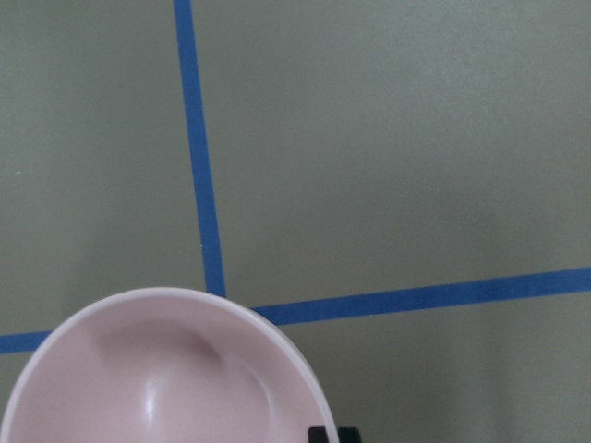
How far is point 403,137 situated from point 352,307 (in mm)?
86

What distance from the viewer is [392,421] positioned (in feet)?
0.645

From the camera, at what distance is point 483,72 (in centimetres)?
20.5

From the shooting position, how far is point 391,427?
0.644 feet

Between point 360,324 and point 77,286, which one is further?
point 77,286

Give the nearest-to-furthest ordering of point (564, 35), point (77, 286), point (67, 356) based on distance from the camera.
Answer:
point (67, 356), point (564, 35), point (77, 286)

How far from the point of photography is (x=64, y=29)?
249 millimetres

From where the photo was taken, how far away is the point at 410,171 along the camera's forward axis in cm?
20.6

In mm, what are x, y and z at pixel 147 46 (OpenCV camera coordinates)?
(-83, -97, 238)

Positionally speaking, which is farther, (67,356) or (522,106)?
(522,106)

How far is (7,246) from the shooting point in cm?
24.3

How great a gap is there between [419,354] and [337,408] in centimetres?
4.6

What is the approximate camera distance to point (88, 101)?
0.792ft

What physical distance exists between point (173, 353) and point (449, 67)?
188 mm

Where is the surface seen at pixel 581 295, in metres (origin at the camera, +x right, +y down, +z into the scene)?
(0.126, 0.034, 0.187)

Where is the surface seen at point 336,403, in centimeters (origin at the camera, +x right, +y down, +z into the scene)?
(1.9, 8.7, 20.2)

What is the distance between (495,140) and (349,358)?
12.4 cm

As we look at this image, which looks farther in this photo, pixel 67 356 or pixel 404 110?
pixel 404 110

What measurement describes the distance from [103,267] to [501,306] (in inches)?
7.92

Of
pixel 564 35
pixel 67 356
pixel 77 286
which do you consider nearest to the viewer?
pixel 67 356

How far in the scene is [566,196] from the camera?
0.192m

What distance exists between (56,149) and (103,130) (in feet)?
0.101

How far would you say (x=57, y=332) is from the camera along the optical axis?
0.169 m
